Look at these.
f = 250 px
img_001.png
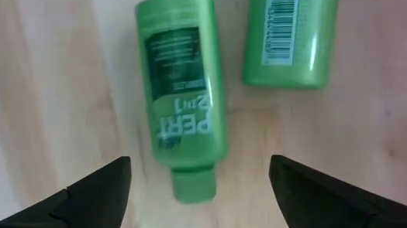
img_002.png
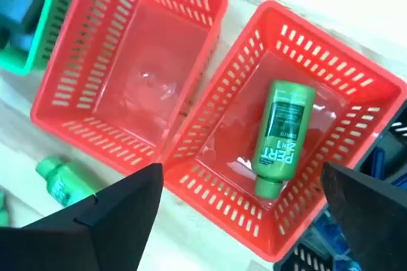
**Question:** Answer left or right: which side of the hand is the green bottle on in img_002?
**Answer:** right

